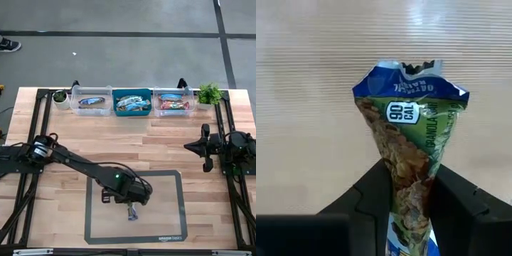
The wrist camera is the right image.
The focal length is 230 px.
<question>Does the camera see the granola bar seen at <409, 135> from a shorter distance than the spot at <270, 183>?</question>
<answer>Yes.</answer>
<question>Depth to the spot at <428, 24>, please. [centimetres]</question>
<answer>About 14.4 cm.</answer>
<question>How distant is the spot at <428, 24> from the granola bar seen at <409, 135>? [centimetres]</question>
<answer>About 9.6 cm.</answer>
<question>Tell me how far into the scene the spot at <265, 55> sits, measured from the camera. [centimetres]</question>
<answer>About 13.9 cm.</answer>
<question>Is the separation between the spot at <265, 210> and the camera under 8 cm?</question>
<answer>No.</answer>
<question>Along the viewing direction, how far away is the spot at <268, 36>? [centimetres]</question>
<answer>About 13.4 cm.</answer>
